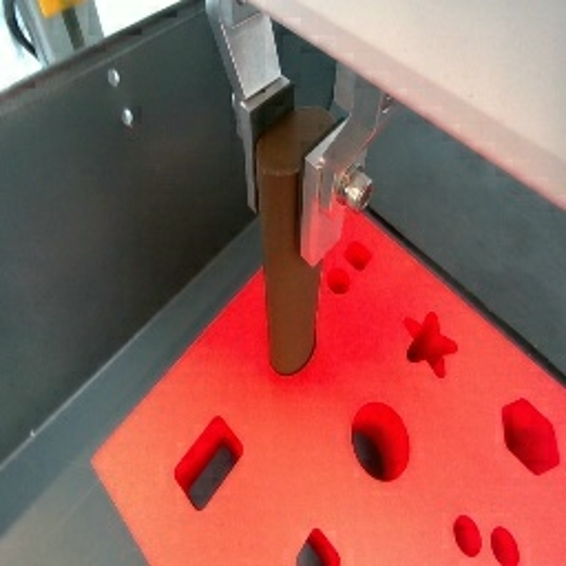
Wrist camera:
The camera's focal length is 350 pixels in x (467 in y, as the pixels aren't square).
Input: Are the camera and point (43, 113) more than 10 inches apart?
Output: No.
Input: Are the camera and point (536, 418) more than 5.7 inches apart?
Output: Yes.
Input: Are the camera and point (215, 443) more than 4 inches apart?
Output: Yes.
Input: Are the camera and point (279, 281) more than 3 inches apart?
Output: Yes.
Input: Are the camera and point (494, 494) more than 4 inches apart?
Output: Yes.
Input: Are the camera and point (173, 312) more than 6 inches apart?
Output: Yes.
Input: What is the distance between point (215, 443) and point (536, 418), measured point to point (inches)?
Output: 8.3
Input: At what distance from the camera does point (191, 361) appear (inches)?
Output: 8.7
